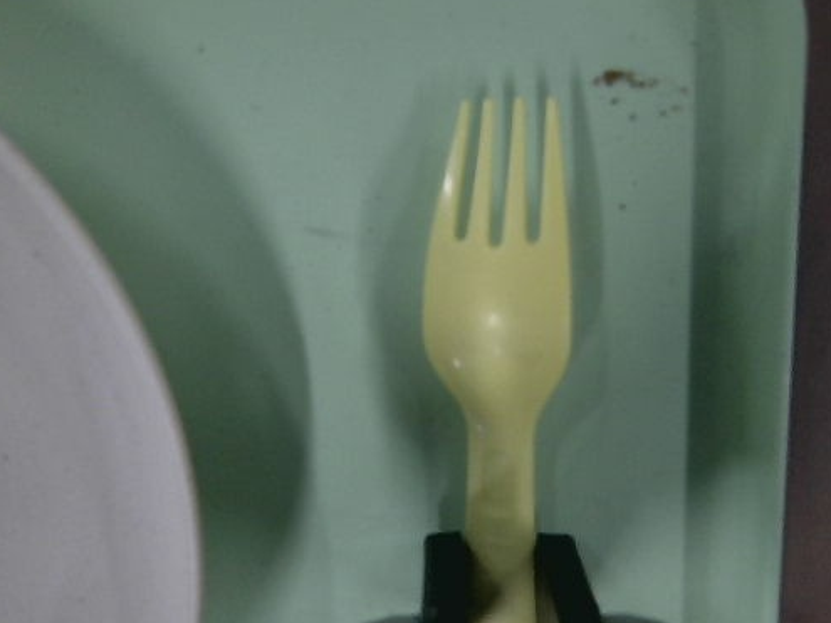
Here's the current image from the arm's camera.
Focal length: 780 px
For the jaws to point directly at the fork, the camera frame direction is up.
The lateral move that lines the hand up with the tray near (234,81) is 0.050 m left.
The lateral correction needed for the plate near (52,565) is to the left.
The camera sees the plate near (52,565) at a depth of 0.154 m.
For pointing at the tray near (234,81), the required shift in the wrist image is up.
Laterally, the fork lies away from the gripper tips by 0.002 m left.
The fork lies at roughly 0.141 m from the camera.
